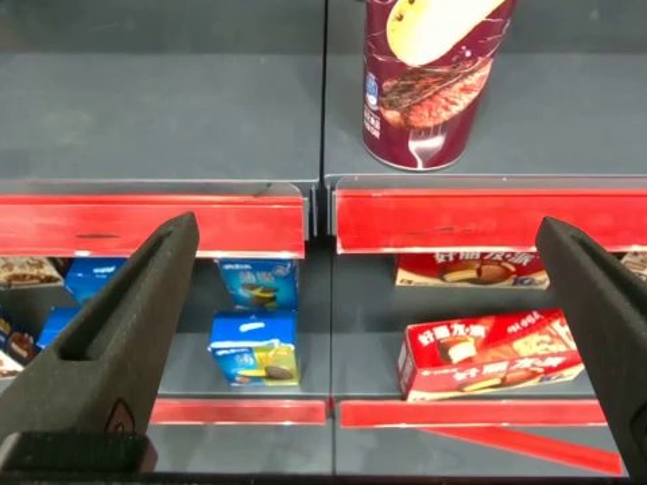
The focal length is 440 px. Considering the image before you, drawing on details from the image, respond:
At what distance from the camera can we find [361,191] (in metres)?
0.274

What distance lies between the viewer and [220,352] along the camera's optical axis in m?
0.539

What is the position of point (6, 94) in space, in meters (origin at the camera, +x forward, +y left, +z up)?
(0.329, 0.233, 0.109)

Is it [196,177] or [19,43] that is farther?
[19,43]

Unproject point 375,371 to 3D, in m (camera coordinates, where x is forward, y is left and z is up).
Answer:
(0.639, -0.076, -0.188)

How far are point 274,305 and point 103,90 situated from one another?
398 millimetres

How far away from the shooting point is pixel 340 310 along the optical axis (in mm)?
698

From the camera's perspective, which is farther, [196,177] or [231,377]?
[231,377]

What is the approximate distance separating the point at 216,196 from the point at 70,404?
0.211 meters

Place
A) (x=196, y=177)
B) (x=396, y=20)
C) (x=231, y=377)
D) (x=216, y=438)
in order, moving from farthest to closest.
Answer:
(x=216, y=438), (x=231, y=377), (x=196, y=177), (x=396, y=20)

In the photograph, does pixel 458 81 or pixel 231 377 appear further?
pixel 231 377

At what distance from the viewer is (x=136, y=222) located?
0.275 m

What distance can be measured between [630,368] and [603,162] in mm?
241

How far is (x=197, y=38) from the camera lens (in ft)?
1.207

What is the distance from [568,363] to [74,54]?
64.0cm

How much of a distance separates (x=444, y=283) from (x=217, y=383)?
381mm

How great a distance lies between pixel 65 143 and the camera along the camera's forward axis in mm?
296

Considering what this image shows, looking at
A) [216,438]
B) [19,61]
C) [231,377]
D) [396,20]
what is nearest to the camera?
[396,20]

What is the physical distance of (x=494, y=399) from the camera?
61.1 cm

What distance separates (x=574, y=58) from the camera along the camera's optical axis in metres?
0.339

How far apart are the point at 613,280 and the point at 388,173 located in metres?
0.192

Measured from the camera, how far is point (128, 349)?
8.2cm

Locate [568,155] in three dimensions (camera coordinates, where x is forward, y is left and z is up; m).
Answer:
(0.280, -0.160, 0.057)
